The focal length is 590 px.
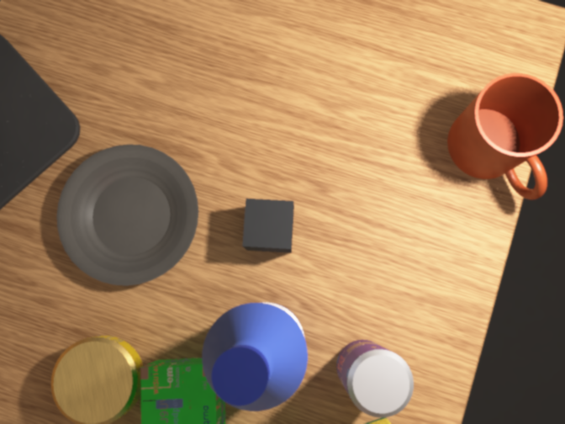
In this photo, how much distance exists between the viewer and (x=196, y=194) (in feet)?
2.018

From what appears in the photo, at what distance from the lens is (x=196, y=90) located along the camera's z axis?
65.1 centimetres

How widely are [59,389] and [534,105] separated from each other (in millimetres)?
536

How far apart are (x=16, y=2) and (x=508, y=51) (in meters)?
0.552

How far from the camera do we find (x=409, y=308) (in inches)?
24.07

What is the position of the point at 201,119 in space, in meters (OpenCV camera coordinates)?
(-0.088, -0.100, 0.646)

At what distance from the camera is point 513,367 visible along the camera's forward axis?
1453mm

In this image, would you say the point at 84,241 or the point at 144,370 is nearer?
the point at 144,370

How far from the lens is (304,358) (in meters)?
0.420

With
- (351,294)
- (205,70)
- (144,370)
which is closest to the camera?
(144,370)

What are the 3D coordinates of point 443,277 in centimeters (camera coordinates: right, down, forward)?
(16.7, 6.7, 61.5)

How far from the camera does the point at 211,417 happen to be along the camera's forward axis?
53.1 cm

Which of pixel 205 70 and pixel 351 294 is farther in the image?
pixel 205 70

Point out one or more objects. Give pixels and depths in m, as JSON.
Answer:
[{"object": "block", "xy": [268, 225], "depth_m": 0.579}, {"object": "mug", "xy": [510, 126], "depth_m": 0.633}, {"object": "bottle", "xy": [249, 364], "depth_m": 0.313}, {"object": "plate", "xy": [127, 214], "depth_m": 0.628}]

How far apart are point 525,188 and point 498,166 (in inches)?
1.59

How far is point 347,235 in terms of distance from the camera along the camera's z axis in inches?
24.57

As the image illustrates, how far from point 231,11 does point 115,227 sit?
0.891 ft

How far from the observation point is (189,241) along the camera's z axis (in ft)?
1.994
